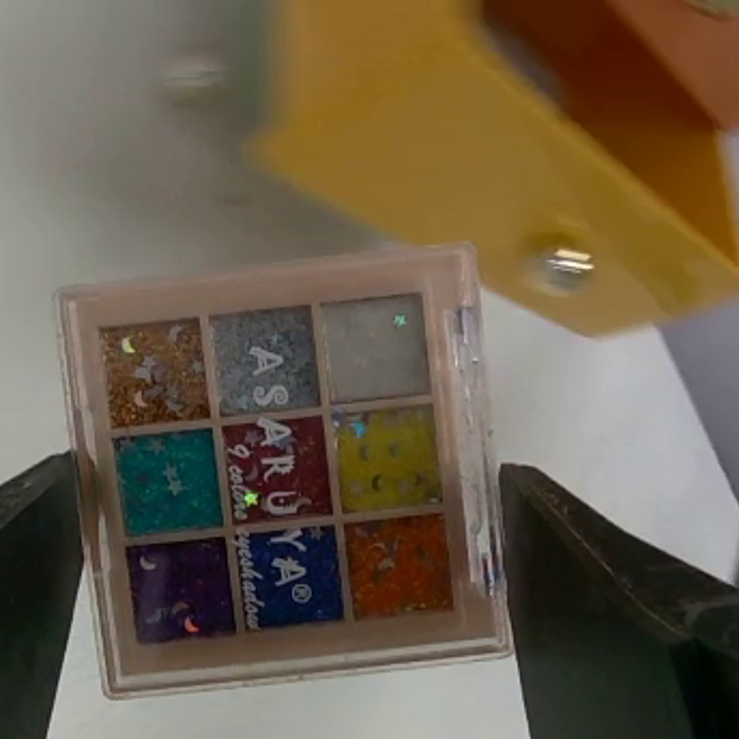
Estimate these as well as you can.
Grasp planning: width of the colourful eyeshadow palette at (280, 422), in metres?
0.067 m
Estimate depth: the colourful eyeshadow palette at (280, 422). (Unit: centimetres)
14.0 cm
